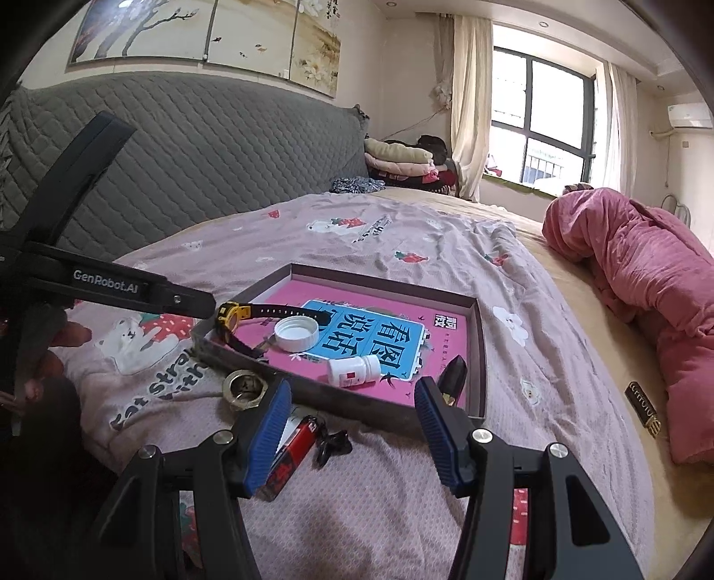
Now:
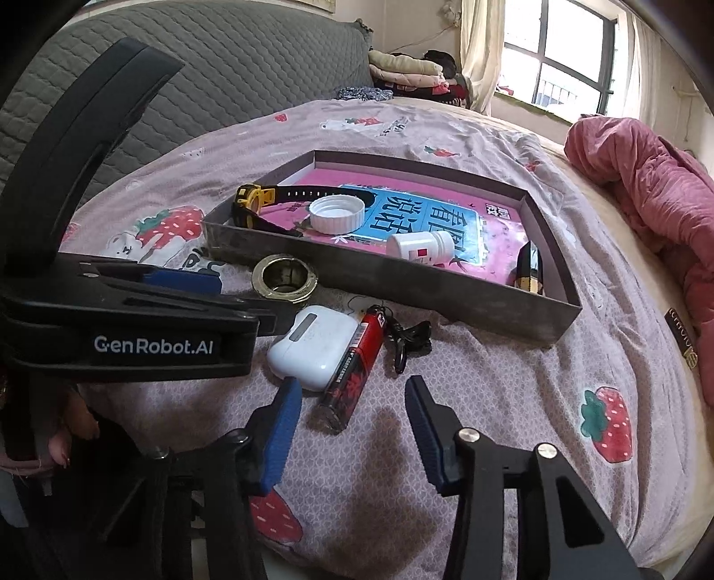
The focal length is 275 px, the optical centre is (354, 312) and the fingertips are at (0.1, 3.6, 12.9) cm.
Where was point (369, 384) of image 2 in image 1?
[298, 471]
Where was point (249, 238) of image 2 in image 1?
[224, 352]
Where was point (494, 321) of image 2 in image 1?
[408, 430]
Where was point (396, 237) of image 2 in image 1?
[332, 362]
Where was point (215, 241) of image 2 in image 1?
[200, 348]
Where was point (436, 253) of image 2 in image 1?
[363, 375]
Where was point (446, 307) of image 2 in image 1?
[371, 417]
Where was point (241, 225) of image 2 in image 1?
[220, 339]
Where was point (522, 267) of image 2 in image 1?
[445, 382]
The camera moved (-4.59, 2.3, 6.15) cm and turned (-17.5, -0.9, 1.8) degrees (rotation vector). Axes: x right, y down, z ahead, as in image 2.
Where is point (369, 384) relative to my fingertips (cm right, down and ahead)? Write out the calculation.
Match in image 1: (298, 471)
Lens distortion: too large to triangulate
Estimated depth ≈ 15.0 cm
Right of the camera ≈ 0.8 cm
Down from the camera ≈ 4.1 cm
Offset = (right, down, depth) − fingertips = (0.8, 4.1, 15.0) − (0.1, 3.6, 12.9) = (0.7, 0.5, 2.1) cm
Between the fingers? no
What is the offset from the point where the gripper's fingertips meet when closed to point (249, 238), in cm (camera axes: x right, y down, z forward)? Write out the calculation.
Match in image 1: (224, 352)
Lens distortion: too large to triangulate
Estimated depth ≈ 19.0 cm
Right of the camera ≈ -7.9 cm
Down from the camera ≈ -5.6 cm
Offset = (right, down, depth) − fingertips = (-7.9, -5.6, 19.0) − (0.1, 3.6, 12.9) = (-8.0, -9.2, 6.1) cm
Between the fingers? no
